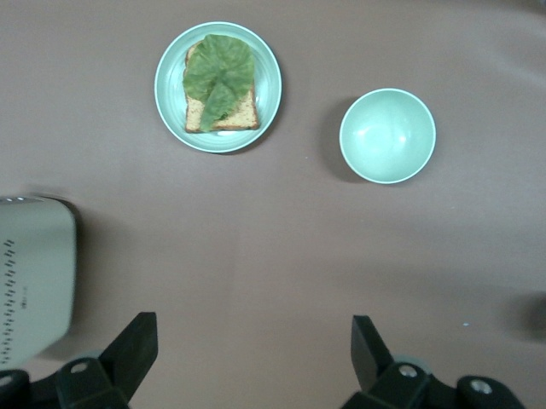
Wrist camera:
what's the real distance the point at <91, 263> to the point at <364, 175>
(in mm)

about 481 millimeters

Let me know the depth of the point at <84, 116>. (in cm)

about 55.1 centimeters

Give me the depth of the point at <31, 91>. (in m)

about 0.553 meters

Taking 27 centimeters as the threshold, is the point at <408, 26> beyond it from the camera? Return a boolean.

true

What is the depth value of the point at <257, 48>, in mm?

about 512 millimeters

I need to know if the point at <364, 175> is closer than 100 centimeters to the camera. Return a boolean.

true

